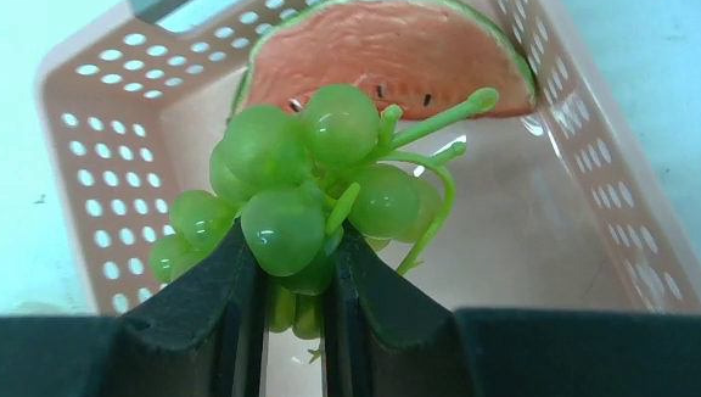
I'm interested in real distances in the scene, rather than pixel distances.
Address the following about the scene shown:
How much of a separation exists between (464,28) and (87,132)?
175 mm

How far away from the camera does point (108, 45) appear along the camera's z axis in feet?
0.72

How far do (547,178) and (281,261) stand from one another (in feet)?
0.55

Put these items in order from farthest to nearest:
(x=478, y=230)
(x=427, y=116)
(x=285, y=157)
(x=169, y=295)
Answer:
1. (x=478, y=230)
2. (x=427, y=116)
3. (x=285, y=157)
4. (x=169, y=295)

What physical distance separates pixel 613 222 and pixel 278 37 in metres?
0.16

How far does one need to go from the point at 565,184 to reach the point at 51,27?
0.33 metres

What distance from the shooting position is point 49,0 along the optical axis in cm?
33.1

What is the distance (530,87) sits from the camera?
0.730 feet

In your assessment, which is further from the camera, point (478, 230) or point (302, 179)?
point (478, 230)

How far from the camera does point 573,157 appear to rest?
22.2 cm

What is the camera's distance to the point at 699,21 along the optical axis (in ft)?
0.75

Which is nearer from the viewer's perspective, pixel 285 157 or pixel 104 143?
pixel 285 157

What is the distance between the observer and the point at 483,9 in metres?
0.25

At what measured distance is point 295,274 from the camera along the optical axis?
0.11 meters

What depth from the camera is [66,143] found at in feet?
0.74

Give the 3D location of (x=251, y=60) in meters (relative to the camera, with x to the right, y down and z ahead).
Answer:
(-0.047, -0.065, 0.241)

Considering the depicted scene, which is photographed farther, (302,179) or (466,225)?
(466,225)

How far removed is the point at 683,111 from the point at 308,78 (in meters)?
0.16

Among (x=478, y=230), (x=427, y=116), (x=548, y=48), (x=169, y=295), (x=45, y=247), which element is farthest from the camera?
(x=45, y=247)

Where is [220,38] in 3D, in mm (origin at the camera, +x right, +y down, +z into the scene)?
(-63, -78, 247)

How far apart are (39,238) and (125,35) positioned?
18.1 centimetres

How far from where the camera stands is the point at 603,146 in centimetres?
17.1

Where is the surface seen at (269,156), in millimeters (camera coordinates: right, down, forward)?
(-18, -9, 116)
